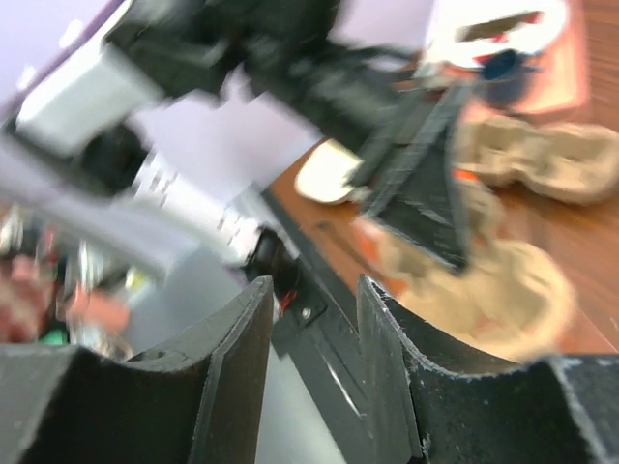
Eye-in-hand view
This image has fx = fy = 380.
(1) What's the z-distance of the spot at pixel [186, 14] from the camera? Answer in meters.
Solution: About 0.226 meters
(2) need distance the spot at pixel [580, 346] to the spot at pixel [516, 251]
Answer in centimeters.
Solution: About 31.4 centimeters
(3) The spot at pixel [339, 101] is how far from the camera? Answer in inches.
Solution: About 9.4 inches
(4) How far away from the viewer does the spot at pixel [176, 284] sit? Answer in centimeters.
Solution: About 85.9 centimeters
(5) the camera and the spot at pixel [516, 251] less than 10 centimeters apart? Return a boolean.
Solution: False
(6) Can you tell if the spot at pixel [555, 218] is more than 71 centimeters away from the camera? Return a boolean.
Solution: False
